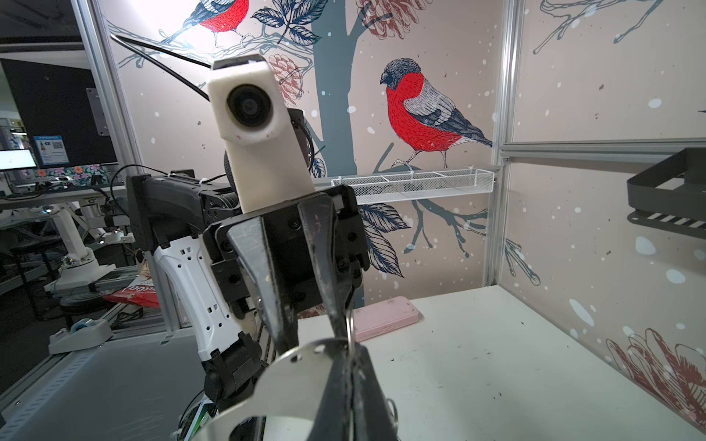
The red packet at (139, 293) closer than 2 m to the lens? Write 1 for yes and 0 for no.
1
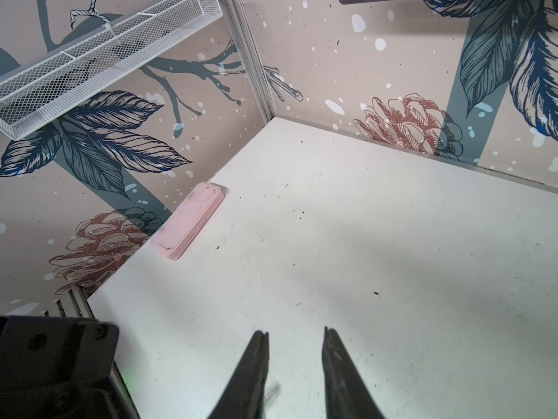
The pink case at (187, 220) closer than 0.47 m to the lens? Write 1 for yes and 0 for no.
0
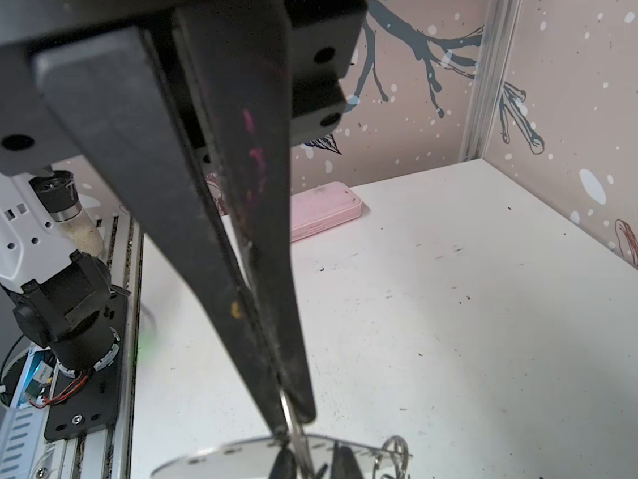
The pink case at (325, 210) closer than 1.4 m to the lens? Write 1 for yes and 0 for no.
1
